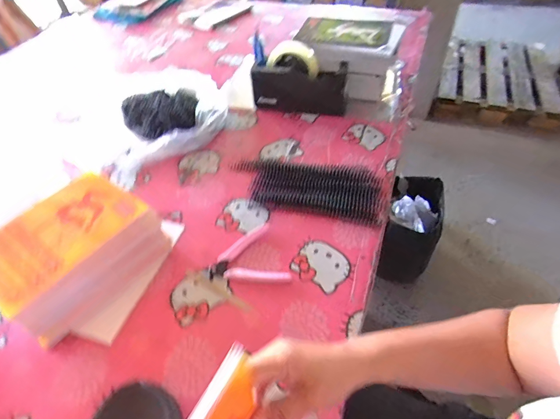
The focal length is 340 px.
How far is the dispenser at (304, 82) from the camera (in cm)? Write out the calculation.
Edge pixels: (250, 77), (345, 77)
Physical size across the line of sight ≈ 20.0 cm
Apparent size = 345 − 250 = 95 px
Depth = focal length × physical size / apparent size = 340 × 20.0 / 95 = 71.6 cm
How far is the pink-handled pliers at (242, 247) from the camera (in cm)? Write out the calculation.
Edge pixels: (207, 274), (291, 275)
Physical size across the line of sight ≈ 12.1 cm
Apparent size = √((291 − 207)² + (275 − 274)²) = 84 px
Depth = focal length × physical size / apparent size = 340 × 12.1 / 84 = 49.0 cm
